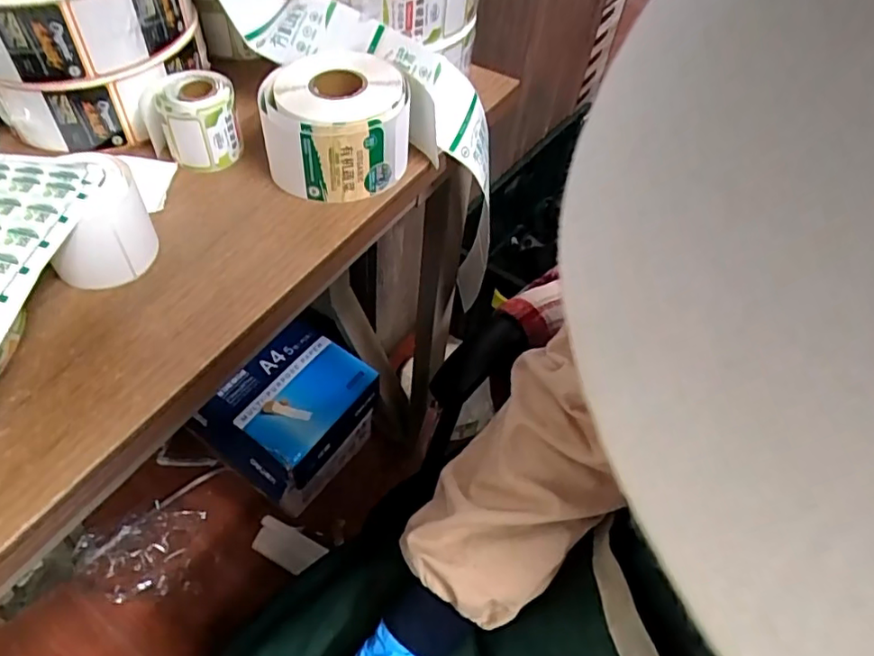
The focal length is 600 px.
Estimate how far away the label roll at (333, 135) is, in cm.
48.0
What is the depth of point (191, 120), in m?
0.47
